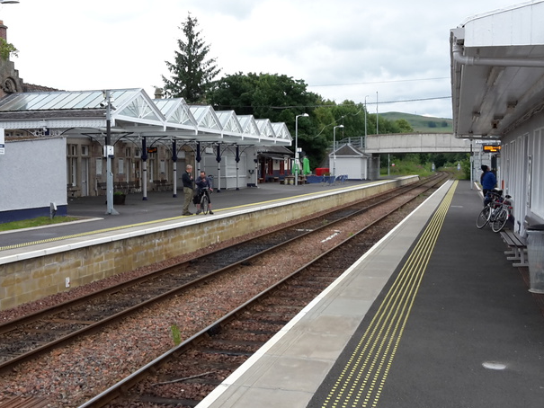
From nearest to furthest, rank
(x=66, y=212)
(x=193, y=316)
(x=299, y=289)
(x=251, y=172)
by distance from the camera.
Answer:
1. (x=193, y=316)
2. (x=299, y=289)
3. (x=66, y=212)
4. (x=251, y=172)

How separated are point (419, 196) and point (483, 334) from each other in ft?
118

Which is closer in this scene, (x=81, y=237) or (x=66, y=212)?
(x=81, y=237)

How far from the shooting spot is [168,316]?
926cm

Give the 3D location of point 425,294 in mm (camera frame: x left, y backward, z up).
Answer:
(-2389, -9714, -1405)

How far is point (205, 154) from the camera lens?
135ft

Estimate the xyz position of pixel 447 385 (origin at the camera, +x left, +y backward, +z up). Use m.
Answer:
(-1.59, -5.67, -1.65)

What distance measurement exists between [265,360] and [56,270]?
6.05 metres

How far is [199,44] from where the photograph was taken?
7290 cm

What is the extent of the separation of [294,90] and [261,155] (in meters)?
14.7

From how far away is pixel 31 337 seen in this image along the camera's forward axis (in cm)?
820

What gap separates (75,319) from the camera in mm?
9167

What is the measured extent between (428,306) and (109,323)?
451cm

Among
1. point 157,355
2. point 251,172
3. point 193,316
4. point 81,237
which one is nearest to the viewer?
point 157,355

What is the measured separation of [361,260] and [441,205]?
19.4 m

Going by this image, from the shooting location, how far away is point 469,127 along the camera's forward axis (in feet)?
68.1

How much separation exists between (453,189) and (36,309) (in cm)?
4420

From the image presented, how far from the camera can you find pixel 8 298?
975 cm

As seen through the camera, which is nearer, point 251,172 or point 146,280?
point 146,280

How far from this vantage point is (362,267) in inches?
473

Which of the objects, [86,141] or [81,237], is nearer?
[81,237]

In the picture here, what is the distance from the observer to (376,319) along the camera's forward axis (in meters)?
8.06

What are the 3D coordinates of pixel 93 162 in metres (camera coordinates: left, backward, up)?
(8.93, -30.82, 2.09)
